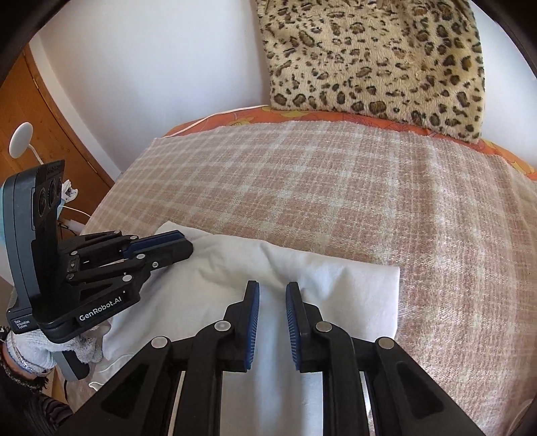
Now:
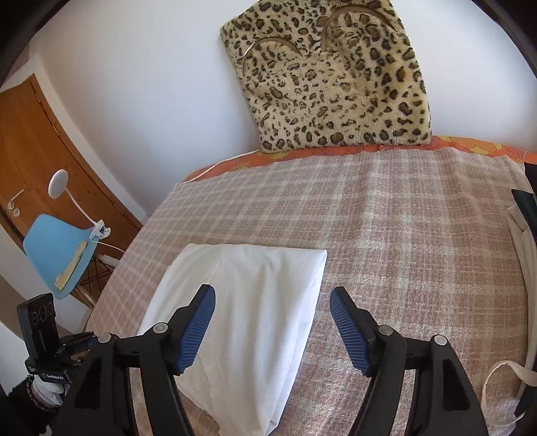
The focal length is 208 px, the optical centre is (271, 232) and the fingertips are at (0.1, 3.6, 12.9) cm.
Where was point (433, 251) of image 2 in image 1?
[501, 281]
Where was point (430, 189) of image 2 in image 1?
[492, 201]
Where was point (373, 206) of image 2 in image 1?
[443, 208]
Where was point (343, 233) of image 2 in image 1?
[411, 241]
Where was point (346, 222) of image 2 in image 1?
[413, 224]
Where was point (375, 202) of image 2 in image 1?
[444, 203]
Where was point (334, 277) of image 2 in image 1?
[406, 309]
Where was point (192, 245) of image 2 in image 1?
[172, 225]
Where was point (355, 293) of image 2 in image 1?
[434, 336]
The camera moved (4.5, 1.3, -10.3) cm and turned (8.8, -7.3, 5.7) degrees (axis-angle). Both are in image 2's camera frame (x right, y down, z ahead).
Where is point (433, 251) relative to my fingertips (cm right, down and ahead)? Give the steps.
In image 1: (501, 281)
Lens distortion: too large to triangulate
Estimated depth: about 15.5 cm
Right of the camera: about 15.6 cm
Down from the camera: about 1.7 cm
Offset = (right, down, depth) - fingertips = (15.6, 1.7, 15.5) - (0.1, 3.6, 12.9) = (15.5, -1.9, 2.6) cm
If I closed now, would that point be between the fingertips? no
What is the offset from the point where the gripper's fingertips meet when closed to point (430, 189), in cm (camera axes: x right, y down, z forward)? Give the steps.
In image 1: (492, 201)
Lens distortion: too large to triangulate
Estimated depth: about 19.6 cm
Right of the camera: about 19.6 cm
Down from the camera: about -5.4 cm
Offset = (right, down, depth) - fingertips = (19.6, -5.4, 19.6) - (0.1, 3.6, 12.9) = (19.5, -9.0, 6.7) cm
If I closed now, would that point be between the fingertips? no
